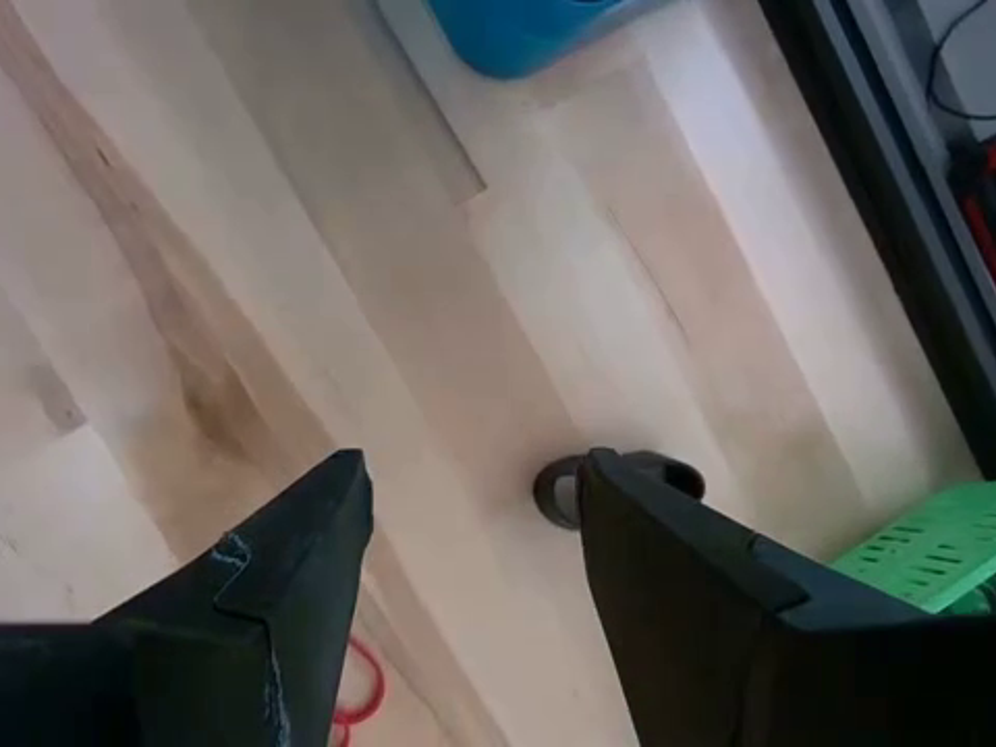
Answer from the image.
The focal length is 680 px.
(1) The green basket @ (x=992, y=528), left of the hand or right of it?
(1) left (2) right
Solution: (2)
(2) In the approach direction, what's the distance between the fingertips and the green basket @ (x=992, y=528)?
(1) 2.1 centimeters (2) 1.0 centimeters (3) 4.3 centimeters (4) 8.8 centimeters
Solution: (4)
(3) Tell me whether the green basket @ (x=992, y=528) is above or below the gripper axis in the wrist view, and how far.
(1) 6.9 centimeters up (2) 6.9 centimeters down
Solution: (2)
